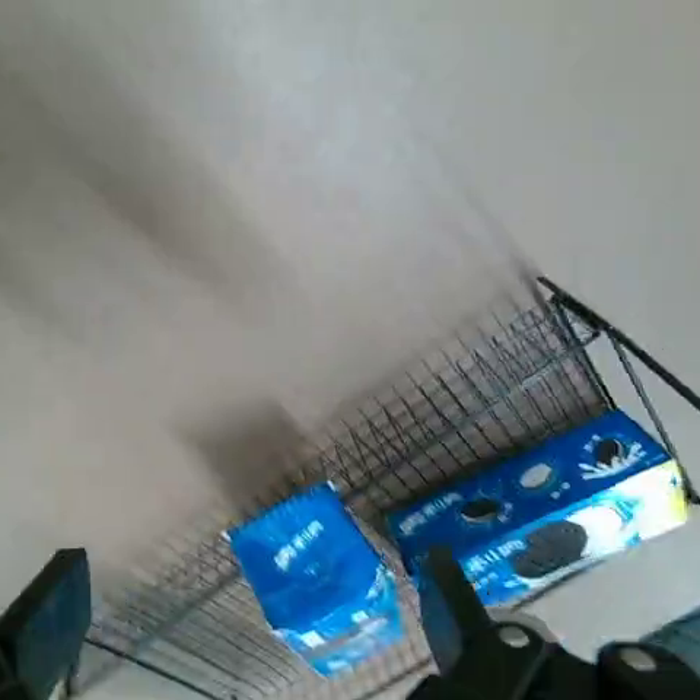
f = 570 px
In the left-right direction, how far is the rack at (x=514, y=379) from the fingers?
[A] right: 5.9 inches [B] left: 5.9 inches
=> [A] right: 5.9 inches
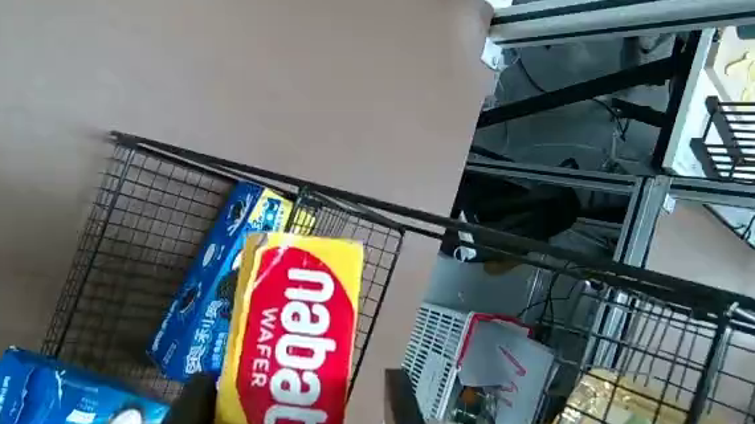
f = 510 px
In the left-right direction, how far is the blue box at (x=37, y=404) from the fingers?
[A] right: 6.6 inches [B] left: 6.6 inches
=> [B] left: 6.6 inches
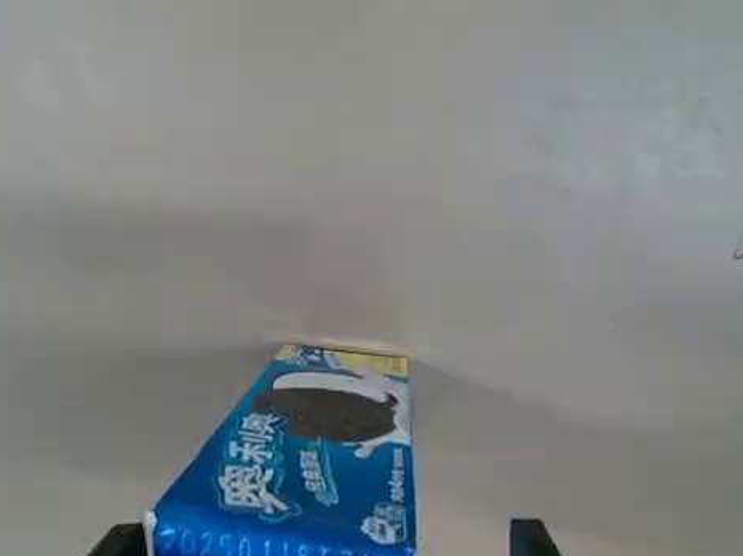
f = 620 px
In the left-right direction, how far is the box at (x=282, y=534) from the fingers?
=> left: 0.4 inches
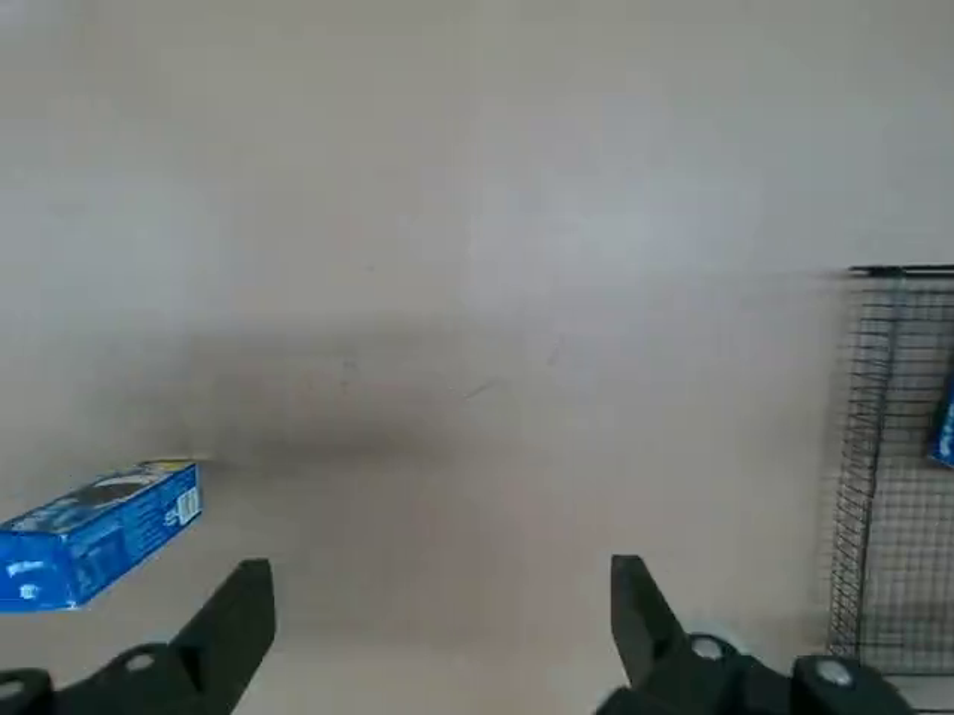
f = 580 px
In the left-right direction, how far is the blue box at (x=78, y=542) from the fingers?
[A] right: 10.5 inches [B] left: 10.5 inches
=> [B] left: 10.5 inches
